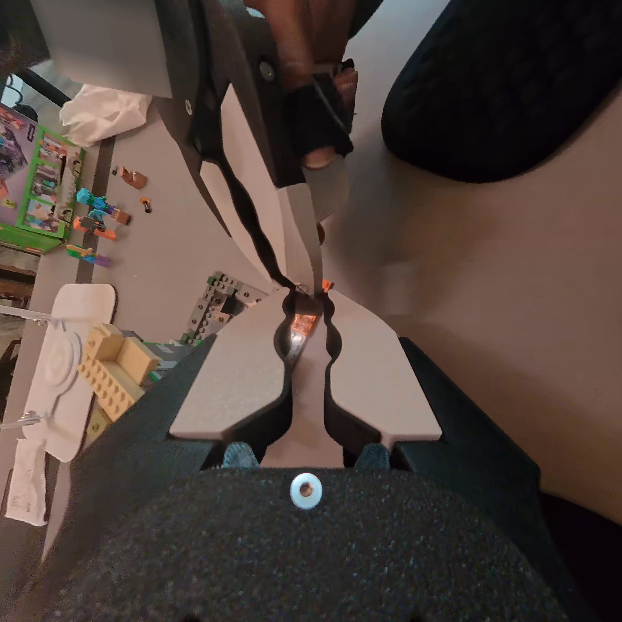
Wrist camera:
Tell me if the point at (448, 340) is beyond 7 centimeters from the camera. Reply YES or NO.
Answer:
YES
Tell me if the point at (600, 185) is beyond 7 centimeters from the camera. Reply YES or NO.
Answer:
YES
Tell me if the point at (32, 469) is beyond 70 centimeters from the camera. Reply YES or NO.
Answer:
NO
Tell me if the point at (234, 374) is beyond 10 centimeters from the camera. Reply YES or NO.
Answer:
NO
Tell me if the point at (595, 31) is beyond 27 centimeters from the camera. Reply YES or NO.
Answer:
NO
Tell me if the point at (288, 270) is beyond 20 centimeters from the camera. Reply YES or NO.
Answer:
NO
